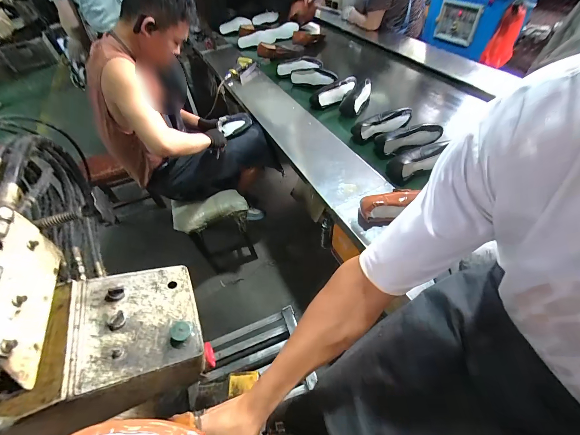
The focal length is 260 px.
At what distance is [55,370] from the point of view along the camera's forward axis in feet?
1.464

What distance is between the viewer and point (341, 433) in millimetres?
427

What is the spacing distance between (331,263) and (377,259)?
1.250 m

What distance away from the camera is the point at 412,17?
1960mm

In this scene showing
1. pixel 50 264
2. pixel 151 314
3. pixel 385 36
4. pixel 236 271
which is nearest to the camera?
pixel 50 264

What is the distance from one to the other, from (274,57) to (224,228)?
109.5 centimetres

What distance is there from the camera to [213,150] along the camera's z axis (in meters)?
1.047

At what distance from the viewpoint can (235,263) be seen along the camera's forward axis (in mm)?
1472

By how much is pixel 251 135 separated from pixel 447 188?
0.991 meters

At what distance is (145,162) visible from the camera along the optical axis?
3.304 ft

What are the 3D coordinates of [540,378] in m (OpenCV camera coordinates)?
(0.367, 0.237, 0.378)

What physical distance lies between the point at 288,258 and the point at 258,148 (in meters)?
0.683

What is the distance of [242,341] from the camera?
1.019m

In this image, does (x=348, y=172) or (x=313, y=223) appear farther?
(x=313, y=223)

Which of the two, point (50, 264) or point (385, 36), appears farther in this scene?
point (385, 36)

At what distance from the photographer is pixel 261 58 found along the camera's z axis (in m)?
1.584

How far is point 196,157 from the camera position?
1039mm

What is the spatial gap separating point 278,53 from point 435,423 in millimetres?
1824

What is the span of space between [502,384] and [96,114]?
3.966 feet

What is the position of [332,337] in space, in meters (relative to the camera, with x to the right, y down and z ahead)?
(0.060, 0.172, 0.370)

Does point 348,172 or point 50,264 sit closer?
point 50,264

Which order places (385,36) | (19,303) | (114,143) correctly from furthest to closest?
1. (385,36)
2. (114,143)
3. (19,303)

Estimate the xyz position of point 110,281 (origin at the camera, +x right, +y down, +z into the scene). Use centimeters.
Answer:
(-40.3, 14.3, 58.1)
